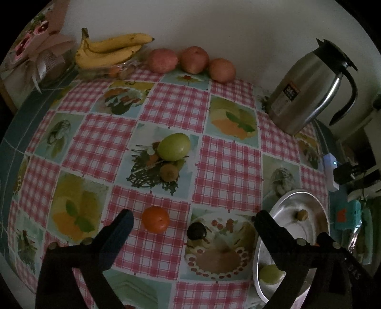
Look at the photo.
- the small brown fruit seen at (168, 172) depth (from camera): 0.202 metres
- camera-to-dark plum seen at (196, 231) distance: 0.182 metres
- the green fruit seen at (174, 146) depth estimate: 0.206 metres
- the spot at (107, 86) depth from viewpoint: 0.271 metres
- front-most of the spot at (194, 277), the steel thermos jug seen at (307, 88): the spot at (194, 277)
- depth of the spot at (202, 180): 0.229 metres
